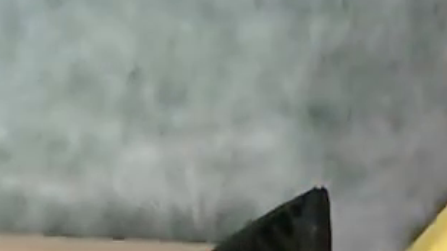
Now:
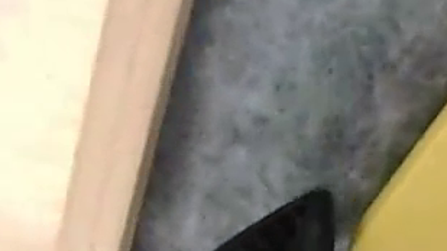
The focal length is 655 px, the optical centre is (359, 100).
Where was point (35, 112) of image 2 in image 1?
out of view
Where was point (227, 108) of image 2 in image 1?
out of view
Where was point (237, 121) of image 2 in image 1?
out of view
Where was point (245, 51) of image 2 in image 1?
out of view
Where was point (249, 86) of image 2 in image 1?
out of view
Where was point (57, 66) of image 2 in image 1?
out of view
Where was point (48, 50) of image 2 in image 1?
out of view
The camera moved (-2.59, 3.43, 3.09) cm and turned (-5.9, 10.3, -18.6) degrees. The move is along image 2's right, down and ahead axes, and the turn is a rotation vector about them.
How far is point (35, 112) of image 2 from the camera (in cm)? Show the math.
In image 1: out of view, so can't triangulate
Depth by eye ≈ 11.3 cm
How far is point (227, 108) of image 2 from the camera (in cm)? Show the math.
In image 1: out of view, so can't triangulate
Depth by eye ≈ 11.5 cm
